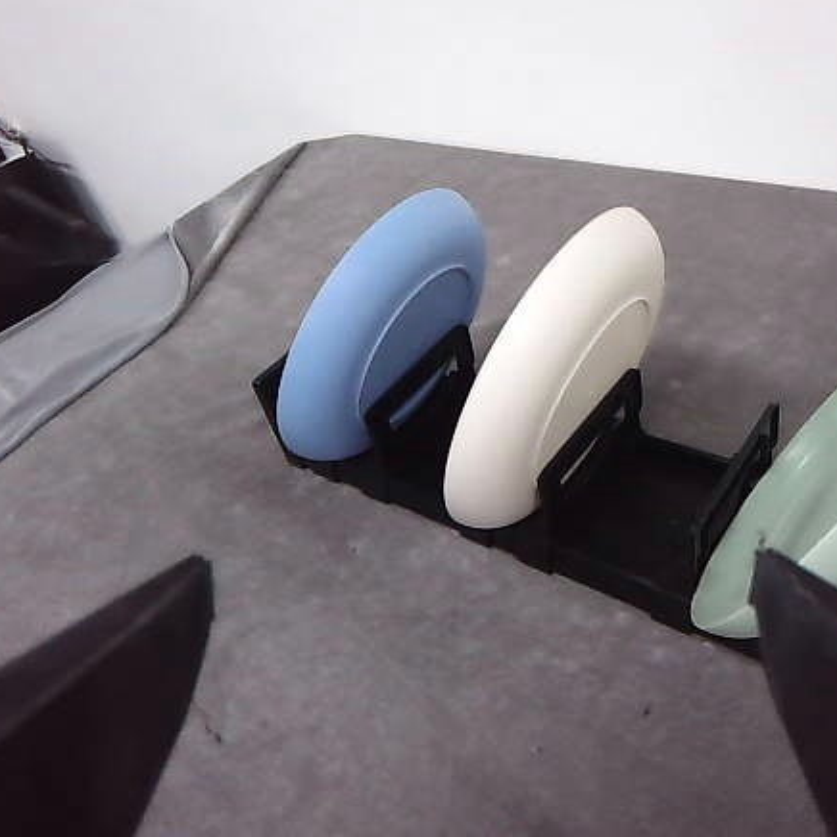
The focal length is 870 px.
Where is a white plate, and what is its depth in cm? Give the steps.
Location: (561, 365)
Edge pixels: (457, 523), (650, 224)
Apparent size = √((650 − 457)² + (523 − 224)²) = 356 px
Actual size ≈ 19.3 cm
Distance = focal length × actual size / apparent size = 870 × 19.3 / 356 = 47.2 cm
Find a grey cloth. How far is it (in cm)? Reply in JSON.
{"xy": [25, 394], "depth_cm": 78.9}
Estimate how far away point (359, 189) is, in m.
1.012
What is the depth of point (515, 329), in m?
0.420
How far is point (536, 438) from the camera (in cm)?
44.9
